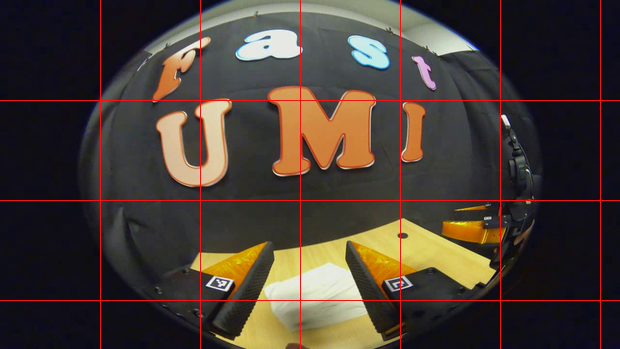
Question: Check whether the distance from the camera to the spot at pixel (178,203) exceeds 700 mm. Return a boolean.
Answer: False

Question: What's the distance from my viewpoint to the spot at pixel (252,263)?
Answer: Somewhere near 93 mm.

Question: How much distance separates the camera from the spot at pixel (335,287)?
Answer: Somewhere near 391 mm.

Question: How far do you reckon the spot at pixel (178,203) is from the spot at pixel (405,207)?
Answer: It's about 1064 mm.

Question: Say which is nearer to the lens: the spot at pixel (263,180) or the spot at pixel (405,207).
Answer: That would be the spot at pixel (263,180).

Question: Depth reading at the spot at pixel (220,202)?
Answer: Estimated at 488 mm.

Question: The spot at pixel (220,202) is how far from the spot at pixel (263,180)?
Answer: I get 191 mm.

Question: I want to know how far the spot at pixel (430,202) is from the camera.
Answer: The depth is 750 mm.

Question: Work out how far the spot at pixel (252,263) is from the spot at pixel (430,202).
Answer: Around 1055 mm.

